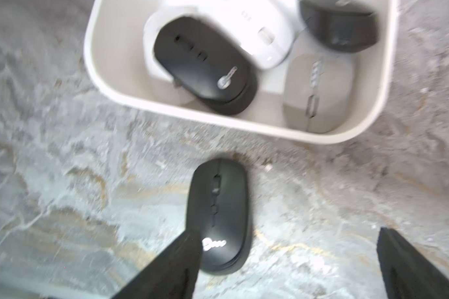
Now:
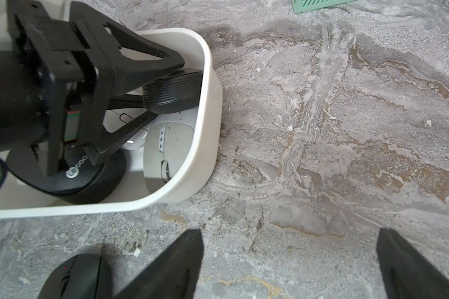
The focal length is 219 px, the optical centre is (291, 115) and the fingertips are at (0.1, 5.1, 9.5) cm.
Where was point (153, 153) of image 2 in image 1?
[301, 85]
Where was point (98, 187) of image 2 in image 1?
[239, 101]
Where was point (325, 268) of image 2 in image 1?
[437, 219]
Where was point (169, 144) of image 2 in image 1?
[323, 81]
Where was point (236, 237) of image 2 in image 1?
[361, 177]
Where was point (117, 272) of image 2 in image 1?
[251, 179]
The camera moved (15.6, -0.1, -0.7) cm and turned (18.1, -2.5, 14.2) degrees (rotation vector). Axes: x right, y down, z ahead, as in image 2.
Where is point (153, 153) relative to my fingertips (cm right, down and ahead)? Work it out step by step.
Same point in image 1: (301, 85)
Lens distortion: small
With the camera's turn undone = (301, 85) rotated by (-18.1, 2.5, -14.2) degrees = (312, 151)
Disparity in x = 312 − 153 = 159 px
Pixels from centre = 312 − 291 = 21 px
Depth = (focal length × move right − pixels from centre × move ahead) / disparity = (219 × 15.6 − 21 × (-0.7)) / 159 = (3416.4 − (-14.7)) / 159 = 3431.1 / 159 = 21.6 cm
Right of the camera ≈ -13.6 cm
Down from the camera ≈ 3.5 cm
Offset = (right, down, depth) − fingertips = (-13.6, 3.5, 21.6) − (0.1, 5.1, 9.5) = (-13.7, -1.6, 12.1) cm
Between the fingers? no
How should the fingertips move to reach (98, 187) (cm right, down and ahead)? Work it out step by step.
Same point in image 1: (239, 101)
Lens distortion: small
With the camera's turn undone = (239, 101) rotated by (-18.1, 2.5, -14.2) degrees = (254, 183)
Disparity in x = 254 − 98 = 156 px
Pixels from centre = 254 − 291 = -37 px
Depth = (focal length × move right − pixels from centre × move ahead) / disparity = (219 × 15.6 − (-37) × (-0.7)) / 156 = (3416.4 − 25.9) / 156 = 3390.5 / 156 = 21.7 cm
Right of the camera ≈ -19.1 cm
Down from the camera ≈ 6.7 cm
Offset = (right, down, depth) − fingertips = (-19.1, 6.7, 21.7) − (0.1, 5.1, 9.5) = (-19.2, 1.6, 12.2) cm
Between the fingers? no
